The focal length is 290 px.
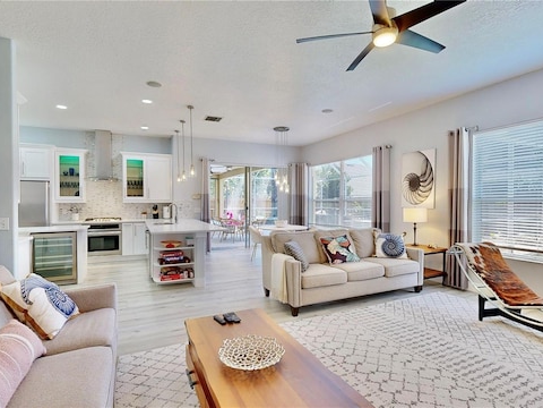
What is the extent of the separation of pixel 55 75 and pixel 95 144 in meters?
3.27

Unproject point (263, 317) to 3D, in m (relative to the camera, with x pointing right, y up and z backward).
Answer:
(-0.07, -0.87, -2.27)

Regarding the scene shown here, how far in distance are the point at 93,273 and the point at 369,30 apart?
5.65 m

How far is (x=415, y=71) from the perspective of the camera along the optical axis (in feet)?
12.1

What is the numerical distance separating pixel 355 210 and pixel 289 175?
2268mm

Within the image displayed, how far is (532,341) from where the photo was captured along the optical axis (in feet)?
9.33

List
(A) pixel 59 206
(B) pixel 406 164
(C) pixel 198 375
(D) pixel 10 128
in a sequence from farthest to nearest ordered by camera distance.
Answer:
(A) pixel 59 206
(B) pixel 406 164
(D) pixel 10 128
(C) pixel 198 375

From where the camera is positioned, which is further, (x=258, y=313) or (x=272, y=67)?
(x=272, y=67)

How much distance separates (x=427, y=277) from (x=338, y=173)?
343 cm

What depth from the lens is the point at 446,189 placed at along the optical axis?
4761 millimetres

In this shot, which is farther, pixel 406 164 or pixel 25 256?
pixel 406 164

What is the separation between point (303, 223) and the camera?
8109mm

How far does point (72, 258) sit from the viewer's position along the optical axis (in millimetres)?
4668

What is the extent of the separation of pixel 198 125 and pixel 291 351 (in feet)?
17.3

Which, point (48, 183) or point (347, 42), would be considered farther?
point (48, 183)

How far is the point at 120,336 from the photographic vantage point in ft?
9.57

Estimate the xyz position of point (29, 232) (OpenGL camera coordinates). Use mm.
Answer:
(-3593, -427, -4317)

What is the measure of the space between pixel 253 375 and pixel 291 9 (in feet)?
8.73

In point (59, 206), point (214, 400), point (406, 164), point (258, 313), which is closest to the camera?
point (214, 400)

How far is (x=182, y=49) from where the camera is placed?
3.05m

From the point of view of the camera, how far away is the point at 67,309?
211cm

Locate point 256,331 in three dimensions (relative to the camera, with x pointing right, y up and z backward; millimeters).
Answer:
(-107, -876, -2026)

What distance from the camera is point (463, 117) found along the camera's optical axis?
4.54m
